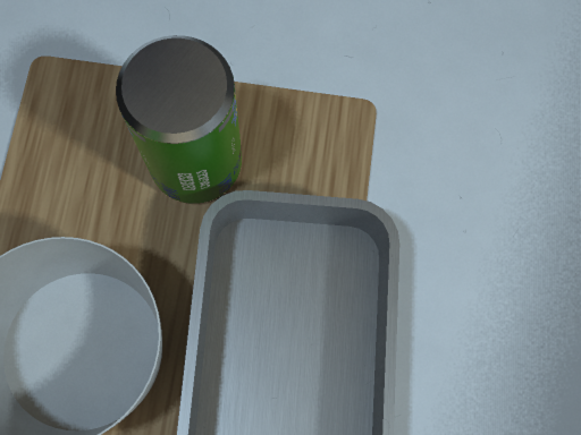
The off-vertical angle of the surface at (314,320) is 90°.
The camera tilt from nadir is 16°.
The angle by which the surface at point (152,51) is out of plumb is 89°.
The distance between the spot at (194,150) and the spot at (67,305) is 0.155m.
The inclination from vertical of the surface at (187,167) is 0°.
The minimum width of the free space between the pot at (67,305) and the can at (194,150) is 0.057m.
